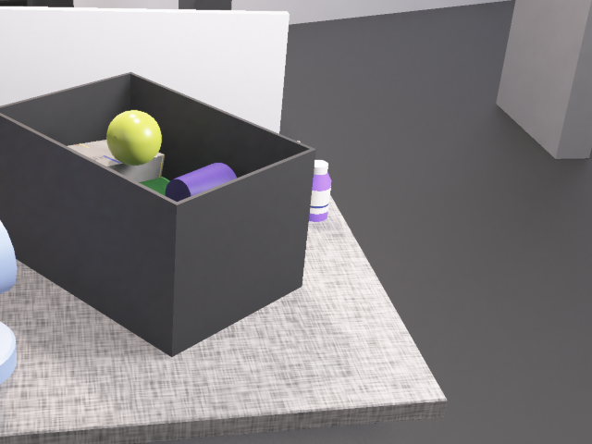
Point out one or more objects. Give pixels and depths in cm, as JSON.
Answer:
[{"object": "bottle", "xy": [320, 192], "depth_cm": 161.6}]

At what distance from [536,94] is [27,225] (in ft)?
8.95

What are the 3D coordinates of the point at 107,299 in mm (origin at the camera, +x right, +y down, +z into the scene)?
(-252, 104, 1331)

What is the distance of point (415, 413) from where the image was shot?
1.25 metres

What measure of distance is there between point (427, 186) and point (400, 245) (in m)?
0.45

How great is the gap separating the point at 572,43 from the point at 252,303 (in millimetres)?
2472

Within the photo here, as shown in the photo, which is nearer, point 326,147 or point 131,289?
point 131,289

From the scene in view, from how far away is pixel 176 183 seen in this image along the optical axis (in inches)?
54.03

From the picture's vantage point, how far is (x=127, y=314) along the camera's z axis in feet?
4.30

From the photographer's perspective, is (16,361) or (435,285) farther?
(435,285)

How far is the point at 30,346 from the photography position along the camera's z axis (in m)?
1.27

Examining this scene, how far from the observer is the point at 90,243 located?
1.32 meters

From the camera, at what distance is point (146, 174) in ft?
4.86

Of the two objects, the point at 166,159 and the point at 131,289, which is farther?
the point at 166,159

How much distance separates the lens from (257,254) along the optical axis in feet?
4.39

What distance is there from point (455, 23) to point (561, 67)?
1633 mm

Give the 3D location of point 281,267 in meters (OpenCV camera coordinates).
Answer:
(-0.020, 0.064, 1.396)

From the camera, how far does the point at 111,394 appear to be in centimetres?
119.9
